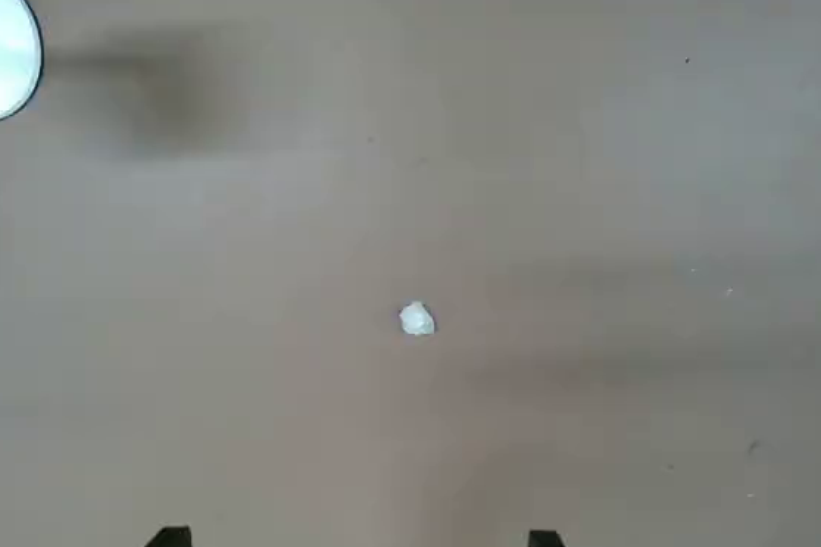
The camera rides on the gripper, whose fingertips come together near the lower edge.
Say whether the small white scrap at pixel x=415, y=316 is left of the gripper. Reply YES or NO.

NO

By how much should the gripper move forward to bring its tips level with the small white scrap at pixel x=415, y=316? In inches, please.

about 16.8 in

